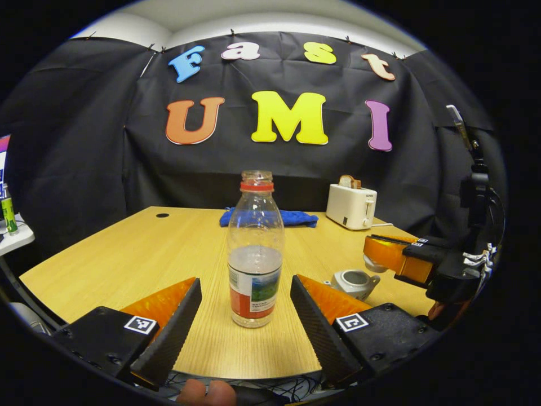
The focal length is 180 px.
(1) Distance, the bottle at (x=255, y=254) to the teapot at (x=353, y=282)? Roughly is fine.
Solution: 6in
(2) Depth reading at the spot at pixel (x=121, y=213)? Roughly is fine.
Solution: 27in
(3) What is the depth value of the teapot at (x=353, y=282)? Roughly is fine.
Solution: 8in
